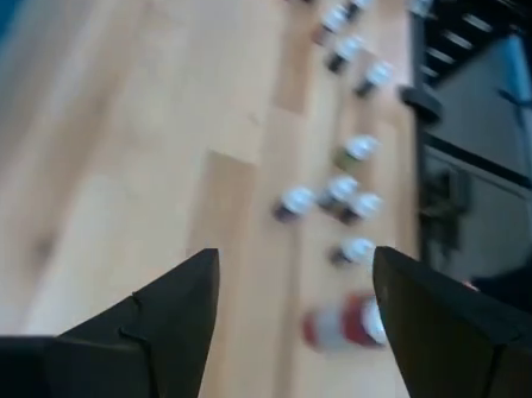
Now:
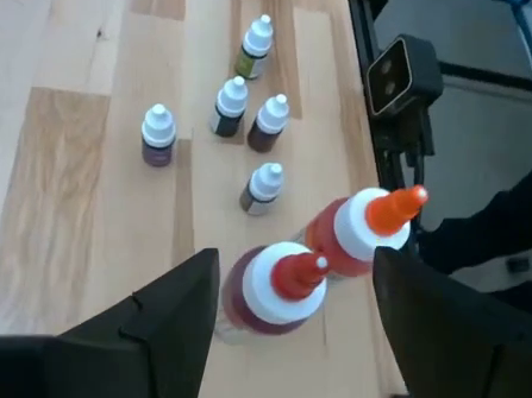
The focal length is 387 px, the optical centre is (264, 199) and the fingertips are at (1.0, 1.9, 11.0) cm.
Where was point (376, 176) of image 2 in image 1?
[419, 255]
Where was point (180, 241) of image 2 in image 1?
[292, 286]
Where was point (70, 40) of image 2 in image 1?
[233, 117]
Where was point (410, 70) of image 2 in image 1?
[453, 192]
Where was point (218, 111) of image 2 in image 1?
[329, 194]
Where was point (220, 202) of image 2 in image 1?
[319, 256]
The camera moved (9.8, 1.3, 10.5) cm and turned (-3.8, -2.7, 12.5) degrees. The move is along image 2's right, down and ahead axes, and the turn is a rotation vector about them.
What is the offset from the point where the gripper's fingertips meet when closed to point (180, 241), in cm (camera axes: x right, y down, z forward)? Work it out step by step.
Same point in image 1: (292, 286)
Lens distortion: small
With the camera's turn undone = (292, 286) rotated by (3.8, 2.7, -12.5) degrees = (325, 250)
Disparity in x = 325 - 180 = 145 px
Pixels from centre = 325 - 264 = 61 px
Depth = (focal length · move right - pixels from centre · move ahead) / disparity = (387 · 9.8 - 61 · 10.5) / 145 = (3792.6 - 640.5) / 145 = 3152.1 / 145 = 21.7 cm
Right of the camera = (x - centre x) · depth / focal length = (180 - 264) · 21.7 / 387 = -4.7 cm
Down from the camera = (y - centre y) · depth / focal length = (241 - 199) · 21.7 / 387 = 2.4 cm
From the fingertips = (right, down, depth) - fingertips = (-4.7, 2.4, 21.7) - (1.0, 1.9, 11.0) = (-5.7, 0.5, 10.7) cm
Would the fingertips close on that exact spot? no
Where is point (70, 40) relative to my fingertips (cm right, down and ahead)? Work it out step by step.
Same point in image 1: (233, 117)
Lens distortion: small
With the camera's turn undone = (233, 117) rotated by (3.8, 2.7, -12.5) degrees = (231, 97)
Disparity in x = 231 - 70 = 161 px
Pixels from centre = 231 - 264 = -33 px
Depth = (focal length · move right - pixels from centre · move ahead) / disparity = (387 · 9.8 - (-33) · 10.5) / 161 = (3792.6 - (-346.5)) / 161 = 4139.1 / 161 = 25.7 cm
Right of the camera ≈ -13.0 cm
Down from the camera ≈ -10.7 cm
From the fingertips = (right, down, depth) - fingertips = (-13.0, -10.7, 25.7) - (1.0, 1.9, 11.0) = (-14.0, -12.6, 14.7) cm
Would the fingertips close on that exact spot? no
